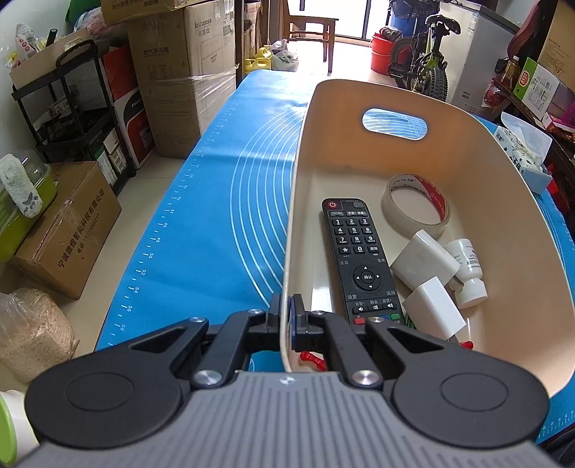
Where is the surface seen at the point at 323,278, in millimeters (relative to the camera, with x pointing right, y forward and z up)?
(30, 234, -38)

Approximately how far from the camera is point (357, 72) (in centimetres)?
176.9

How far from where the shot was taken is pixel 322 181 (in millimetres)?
305

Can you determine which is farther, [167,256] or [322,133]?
[322,133]

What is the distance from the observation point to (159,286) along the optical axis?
22.3cm

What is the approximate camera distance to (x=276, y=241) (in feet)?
0.85

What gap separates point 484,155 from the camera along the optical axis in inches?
8.69

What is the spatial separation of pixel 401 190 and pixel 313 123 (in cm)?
14.2

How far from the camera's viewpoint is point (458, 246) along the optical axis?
0.22 metres

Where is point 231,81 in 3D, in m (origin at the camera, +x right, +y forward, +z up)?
(-0.250, 1.007, 0.663)

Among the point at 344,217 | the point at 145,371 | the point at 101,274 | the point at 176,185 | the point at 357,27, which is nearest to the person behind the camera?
the point at 145,371

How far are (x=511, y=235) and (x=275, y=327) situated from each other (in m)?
0.22

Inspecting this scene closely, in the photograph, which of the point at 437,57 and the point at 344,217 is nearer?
the point at 344,217

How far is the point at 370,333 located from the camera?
80 millimetres

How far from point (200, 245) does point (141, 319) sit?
0.09m

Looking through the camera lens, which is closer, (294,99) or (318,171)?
(318,171)

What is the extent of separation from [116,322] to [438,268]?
28.4 cm

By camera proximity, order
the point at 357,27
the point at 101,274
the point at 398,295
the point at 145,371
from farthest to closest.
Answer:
the point at 357,27 > the point at 101,274 > the point at 398,295 > the point at 145,371

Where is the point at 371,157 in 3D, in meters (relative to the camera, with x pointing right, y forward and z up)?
(0.099, 0.305, 0.094)

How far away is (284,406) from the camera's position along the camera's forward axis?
0.162ft

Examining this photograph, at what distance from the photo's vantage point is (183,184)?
0.30 meters

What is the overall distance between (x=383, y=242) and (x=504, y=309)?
0.14m

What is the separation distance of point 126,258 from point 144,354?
821 mm
